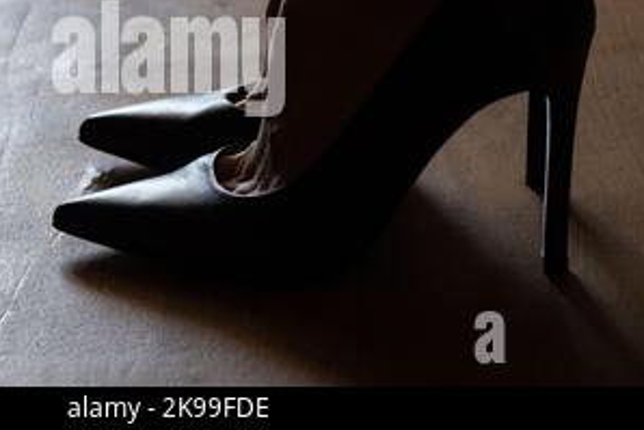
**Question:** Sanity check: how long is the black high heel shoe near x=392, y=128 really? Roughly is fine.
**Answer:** 22 cm

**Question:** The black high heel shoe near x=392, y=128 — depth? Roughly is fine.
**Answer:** 109 cm

